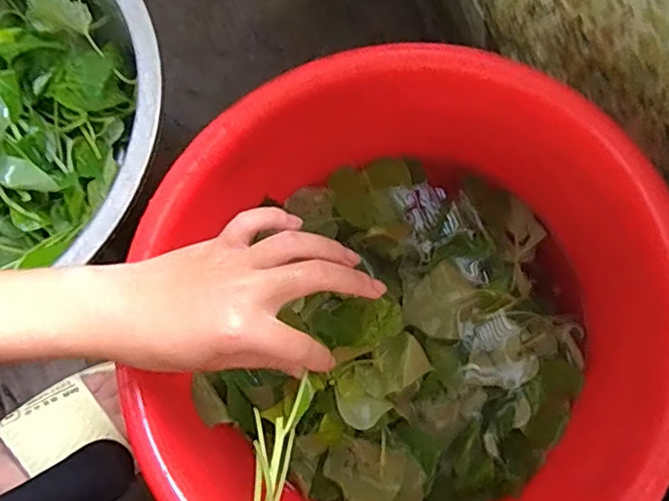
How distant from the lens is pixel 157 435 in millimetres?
353

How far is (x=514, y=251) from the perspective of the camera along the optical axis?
48.8 centimetres

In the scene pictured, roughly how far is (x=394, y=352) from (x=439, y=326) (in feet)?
0.147

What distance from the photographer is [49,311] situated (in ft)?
0.955

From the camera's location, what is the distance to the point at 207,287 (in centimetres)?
29.6

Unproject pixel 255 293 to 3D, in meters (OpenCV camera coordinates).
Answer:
(-0.038, 0.021, 0.294)

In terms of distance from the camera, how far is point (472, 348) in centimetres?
46.2

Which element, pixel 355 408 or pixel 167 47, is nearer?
pixel 355 408

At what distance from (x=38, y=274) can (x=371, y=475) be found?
0.280 m

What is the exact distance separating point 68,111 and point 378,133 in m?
0.323

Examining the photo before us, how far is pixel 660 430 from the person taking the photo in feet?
1.061

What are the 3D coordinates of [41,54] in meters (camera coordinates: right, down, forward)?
(-0.278, -0.188, 0.585)

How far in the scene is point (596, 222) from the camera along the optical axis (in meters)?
0.410

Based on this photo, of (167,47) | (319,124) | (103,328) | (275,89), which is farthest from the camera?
(167,47)

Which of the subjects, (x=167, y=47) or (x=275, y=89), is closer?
(x=275, y=89)

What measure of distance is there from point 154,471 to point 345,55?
28.1 centimetres

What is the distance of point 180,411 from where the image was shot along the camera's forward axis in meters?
0.389

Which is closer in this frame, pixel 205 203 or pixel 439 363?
pixel 205 203

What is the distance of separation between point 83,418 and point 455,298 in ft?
1.109

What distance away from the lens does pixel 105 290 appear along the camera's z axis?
0.976ft

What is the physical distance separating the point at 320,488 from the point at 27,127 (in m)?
0.442

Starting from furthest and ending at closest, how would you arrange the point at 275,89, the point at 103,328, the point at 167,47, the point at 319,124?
the point at 167,47, the point at 319,124, the point at 275,89, the point at 103,328

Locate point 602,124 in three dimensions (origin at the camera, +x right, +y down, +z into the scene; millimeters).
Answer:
(175, -82, 364)
